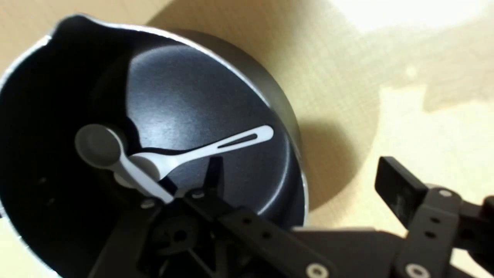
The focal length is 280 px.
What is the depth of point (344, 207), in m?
0.257
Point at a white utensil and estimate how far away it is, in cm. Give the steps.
Pixel: (156, 164)
Endpoints: (141, 168), (269, 140)
Size in the image = sqrt((269 - 141)^2 + (168 - 140)^2) = 131 px
Real size: about 11.9 cm
Depth = focal length * real size / size in the image = 280 * 11.9 / 131 = 25.4 cm
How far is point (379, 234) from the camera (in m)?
0.095
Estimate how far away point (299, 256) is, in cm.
7.4
